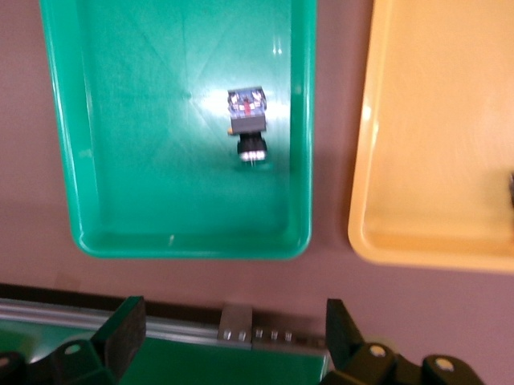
TCP correction for the yellow tray at <430, 198> (m; use signs: + is right and up): [+0.196, +0.035]
fingertips to the green tray at <161, 188> (m): 0.210
the yellow tray at <430, 198> forward offset from the fingertips along the gripper's axis (m): 0.170
